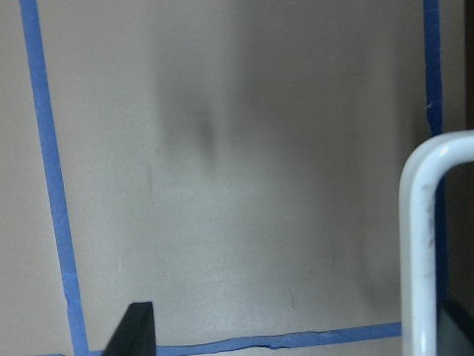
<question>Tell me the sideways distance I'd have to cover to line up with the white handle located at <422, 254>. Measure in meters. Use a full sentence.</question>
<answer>Laterally, the white handle located at <422, 254> lies away from the gripper tips by 0.052 m right.</answer>
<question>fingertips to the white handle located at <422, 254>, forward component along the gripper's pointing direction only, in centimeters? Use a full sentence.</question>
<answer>Projected onto the approach axis, the distance from the fingertips to the white handle located at <422, 254> comes to 1.4 cm.</answer>
